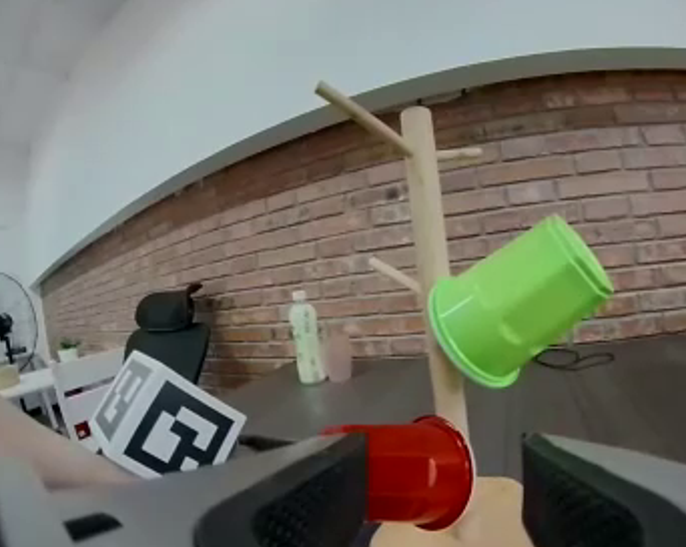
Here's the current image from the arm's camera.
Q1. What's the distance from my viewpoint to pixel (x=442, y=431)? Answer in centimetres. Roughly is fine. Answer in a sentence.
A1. Measured from the camera, pixel (x=442, y=431) is 16cm away.

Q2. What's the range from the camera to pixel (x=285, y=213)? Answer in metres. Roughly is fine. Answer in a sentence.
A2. The range from the camera to pixel (x=285, y=213) is 0.99m.

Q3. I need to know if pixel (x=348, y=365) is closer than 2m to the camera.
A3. yes

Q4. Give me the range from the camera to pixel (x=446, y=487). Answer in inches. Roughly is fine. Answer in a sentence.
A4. The camera is separated from pixel (x=446, y=487) by 5in.

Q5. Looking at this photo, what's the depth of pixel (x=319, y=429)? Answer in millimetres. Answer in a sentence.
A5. In this image, the depth of pixel (x=319, y=429) is roughly 469mm.

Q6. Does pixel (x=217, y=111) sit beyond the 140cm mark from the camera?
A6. no

